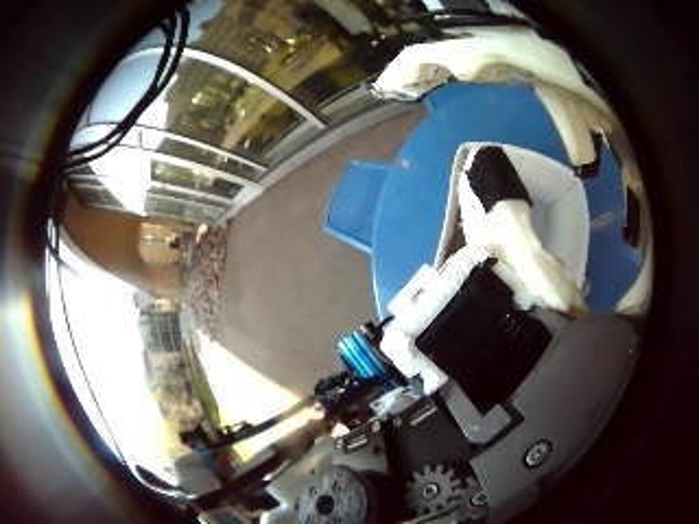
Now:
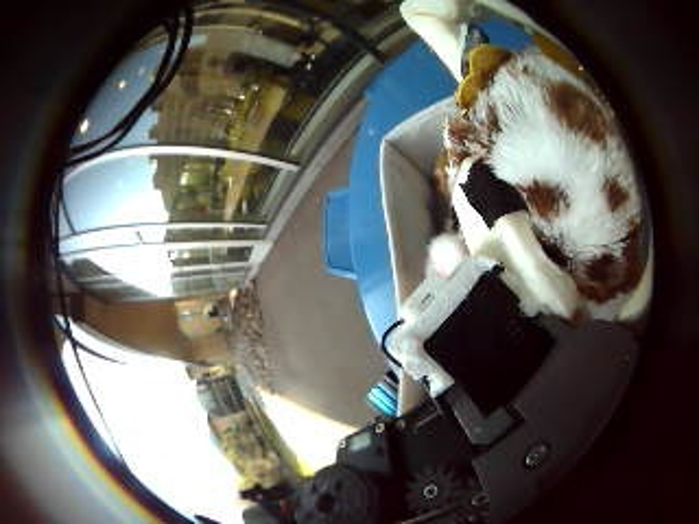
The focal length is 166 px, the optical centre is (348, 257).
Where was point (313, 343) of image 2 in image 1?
[272, 299]
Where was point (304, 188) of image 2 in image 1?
[320, 148]
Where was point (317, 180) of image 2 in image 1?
[335, 146]
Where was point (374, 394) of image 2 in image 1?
[347, 344]
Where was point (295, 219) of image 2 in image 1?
[297, 174]
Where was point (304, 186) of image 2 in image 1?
[320, 146]
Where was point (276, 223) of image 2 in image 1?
[277, 171]
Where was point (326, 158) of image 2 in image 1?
[353, 130]
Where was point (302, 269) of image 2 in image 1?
[286, 224]
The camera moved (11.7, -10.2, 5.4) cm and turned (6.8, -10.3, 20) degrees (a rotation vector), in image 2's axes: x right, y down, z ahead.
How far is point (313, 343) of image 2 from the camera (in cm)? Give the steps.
Match in image 1: (272, 299)
Lens distortion: too large to triangulate
Depth by eye ≈ 206.5 cm
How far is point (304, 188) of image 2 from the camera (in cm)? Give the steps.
Match in image 1: (320, 148)
Lens distortion: too large to triangulate
Depth by eye ≈ 177.6 cm
